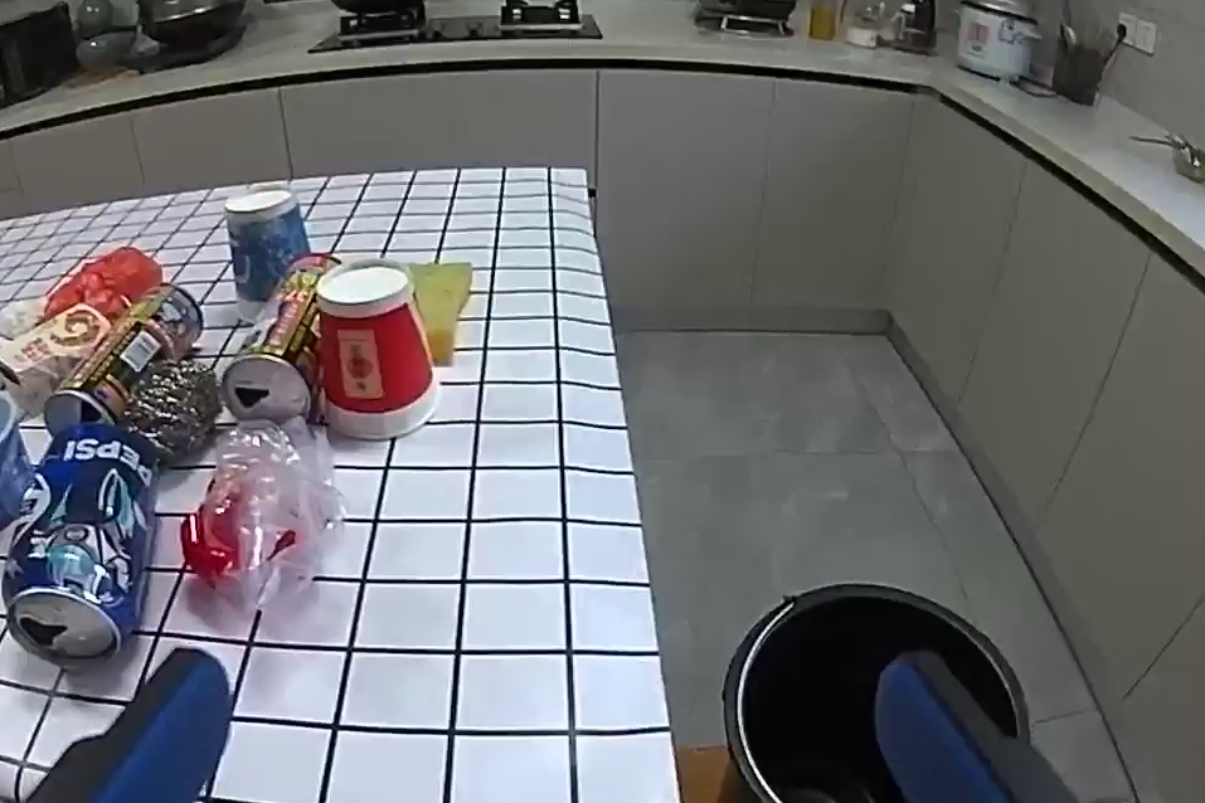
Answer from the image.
Question: Of the two ends of the x-interval covering the yellow sponge @ [450, 302] and the blue Pepsi can @ [84, 548], which, left or right, is set by the yellow sponge @ [450, 302]?
(A) right
(B) left
Answer: (A) right

Question: To reach the steel-wool ball @ [179, 397] from the image centre, should the gripper move away from or towards the image's left edge?
(A) towards
(B) away from
Answer: (A) towards

Question: Would a gripper moving from the blue Pepsi can @ [84, 548] to the tipped red paper cup @ [374, 353] need to go rightward in the frame?
(A) yes
(B) no
Answer: (A) yes

Question: Sorting items by how far they are from the camera, farthest first, does the yellow sponge @ [450, 302] come after the blue Pepsi can @ [84, 548]?
(A) no
(B) yes
Answer: (A) no

Question: When passing the tipped red paper cup @ [374, 353] over to the steel-wool ball @ [179, 397], does the object travel leftward in the photo?
(A) yes
(B) no
Answer: (A) yes

